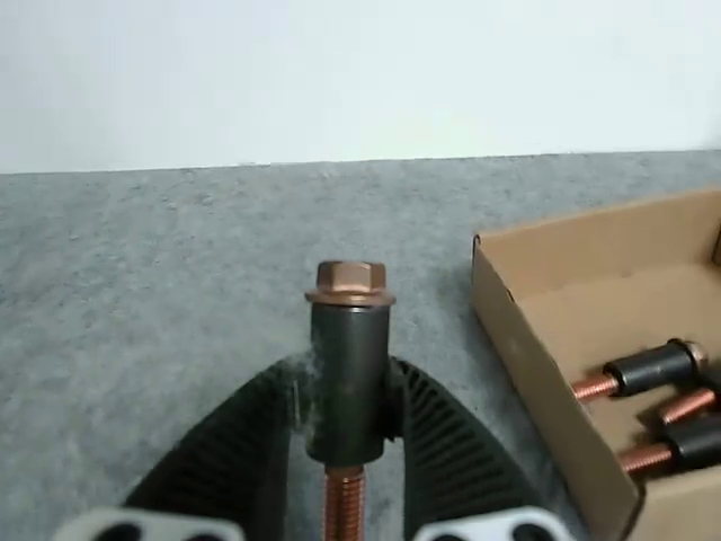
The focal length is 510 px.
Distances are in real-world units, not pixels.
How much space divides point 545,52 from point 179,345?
333mm

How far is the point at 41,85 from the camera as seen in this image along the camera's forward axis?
17.93 inches

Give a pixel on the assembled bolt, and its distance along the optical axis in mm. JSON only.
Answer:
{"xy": [350, 278], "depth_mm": 115}

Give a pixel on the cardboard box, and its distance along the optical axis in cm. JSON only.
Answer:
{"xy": [501, 321], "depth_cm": 24.2}

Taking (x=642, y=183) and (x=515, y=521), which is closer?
(x=515, y=521)

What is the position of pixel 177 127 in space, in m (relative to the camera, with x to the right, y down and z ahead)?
(-0.179, -0.131, 0.465)

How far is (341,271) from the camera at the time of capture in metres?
0.12

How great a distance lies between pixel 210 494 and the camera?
0.264ft

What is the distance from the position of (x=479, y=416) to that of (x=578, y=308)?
0.09 meters

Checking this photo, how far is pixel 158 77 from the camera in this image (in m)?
0.44

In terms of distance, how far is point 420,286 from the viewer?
311 mm

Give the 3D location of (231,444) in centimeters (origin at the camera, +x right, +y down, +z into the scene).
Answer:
(-2.6, 3.2, 9.3)

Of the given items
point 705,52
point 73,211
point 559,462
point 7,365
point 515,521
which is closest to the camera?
point 515,521

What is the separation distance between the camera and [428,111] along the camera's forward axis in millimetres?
426

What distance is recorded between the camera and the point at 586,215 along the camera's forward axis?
26.4 centimetres

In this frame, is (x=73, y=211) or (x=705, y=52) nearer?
(x=705, y=52)

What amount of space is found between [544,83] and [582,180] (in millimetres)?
83

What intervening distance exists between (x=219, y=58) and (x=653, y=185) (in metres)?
0.36

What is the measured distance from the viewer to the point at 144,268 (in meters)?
0.36
